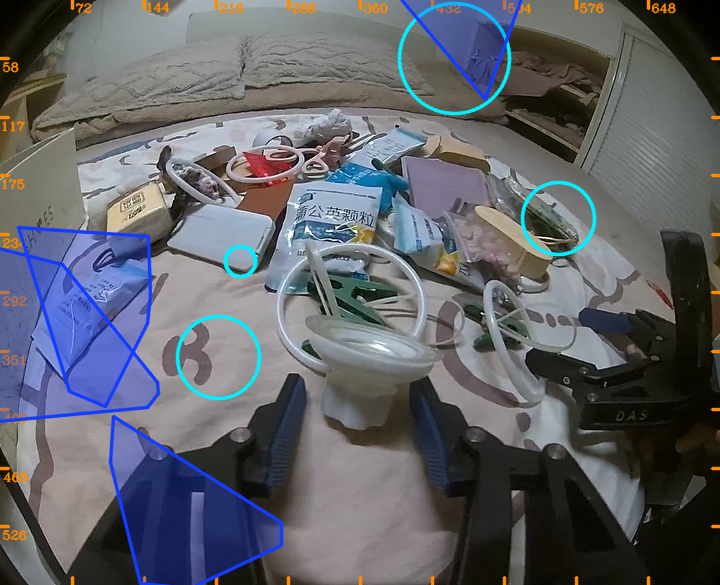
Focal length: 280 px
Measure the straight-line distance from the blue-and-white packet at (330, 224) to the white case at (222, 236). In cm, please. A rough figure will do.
7 centimeters
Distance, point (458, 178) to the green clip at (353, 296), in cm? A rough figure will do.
19 centimeters
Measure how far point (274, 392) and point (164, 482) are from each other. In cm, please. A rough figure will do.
7 centimeters
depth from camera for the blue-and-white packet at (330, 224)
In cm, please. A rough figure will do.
18 centimeters
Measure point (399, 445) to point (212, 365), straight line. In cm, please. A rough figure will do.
9 centimeters
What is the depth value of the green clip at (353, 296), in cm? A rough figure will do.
16 centimeters
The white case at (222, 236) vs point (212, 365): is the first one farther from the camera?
Yep
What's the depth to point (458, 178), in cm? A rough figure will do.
26 centimeters
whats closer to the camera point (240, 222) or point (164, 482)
Point (164, 482)
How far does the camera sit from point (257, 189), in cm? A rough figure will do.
23 centimeters
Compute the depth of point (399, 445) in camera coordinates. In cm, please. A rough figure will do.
11 centimeters
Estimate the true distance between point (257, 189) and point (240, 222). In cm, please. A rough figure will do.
8 centimeters
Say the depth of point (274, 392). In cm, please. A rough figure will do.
12 centimeters
